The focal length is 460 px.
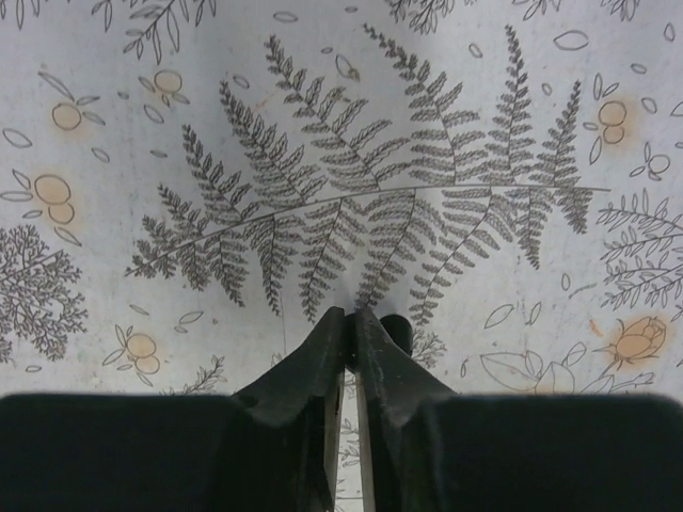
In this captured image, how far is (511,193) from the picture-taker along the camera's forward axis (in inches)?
5.99

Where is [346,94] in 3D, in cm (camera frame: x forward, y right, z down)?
(14.3, 0.2, -5.0)

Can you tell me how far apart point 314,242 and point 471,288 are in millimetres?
57

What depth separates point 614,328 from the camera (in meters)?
0.166

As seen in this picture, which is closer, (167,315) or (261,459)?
(261,459)

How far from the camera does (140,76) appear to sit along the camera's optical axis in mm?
141

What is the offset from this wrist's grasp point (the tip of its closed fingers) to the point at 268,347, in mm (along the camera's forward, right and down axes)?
(18, -29, 13)

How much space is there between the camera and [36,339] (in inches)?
6.49

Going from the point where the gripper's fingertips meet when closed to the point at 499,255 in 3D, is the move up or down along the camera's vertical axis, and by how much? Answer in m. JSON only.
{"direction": "up", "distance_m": 0.020}

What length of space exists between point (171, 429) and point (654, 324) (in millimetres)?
185

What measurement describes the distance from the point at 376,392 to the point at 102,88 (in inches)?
4.91

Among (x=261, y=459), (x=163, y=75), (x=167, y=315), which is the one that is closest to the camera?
(x=261, y=459)

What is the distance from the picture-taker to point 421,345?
0.549 ft

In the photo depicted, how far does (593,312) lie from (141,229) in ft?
0.528

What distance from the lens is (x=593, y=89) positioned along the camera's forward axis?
143mm

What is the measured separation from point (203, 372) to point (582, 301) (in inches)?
5.51

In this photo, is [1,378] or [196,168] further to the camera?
[1,378]

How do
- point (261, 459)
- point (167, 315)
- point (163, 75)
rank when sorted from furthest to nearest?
point (167, 315)
point (163, 75)
point (261, 459)

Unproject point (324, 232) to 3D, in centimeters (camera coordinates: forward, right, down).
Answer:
(15.5, -0.5, -0.8)

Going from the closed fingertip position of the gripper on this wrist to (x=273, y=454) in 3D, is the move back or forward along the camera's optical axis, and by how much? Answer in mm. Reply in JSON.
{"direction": "back", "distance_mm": 102}

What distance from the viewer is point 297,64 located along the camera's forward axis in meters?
0.140

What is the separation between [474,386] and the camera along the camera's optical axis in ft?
0.566

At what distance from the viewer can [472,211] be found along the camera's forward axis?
15.4cm

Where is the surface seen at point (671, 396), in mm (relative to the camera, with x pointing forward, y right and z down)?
(175, 129, 55)

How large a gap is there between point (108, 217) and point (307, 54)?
0.272 feet

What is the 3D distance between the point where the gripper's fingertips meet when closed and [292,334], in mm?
27

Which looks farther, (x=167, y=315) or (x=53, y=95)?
(x=167, y=315)
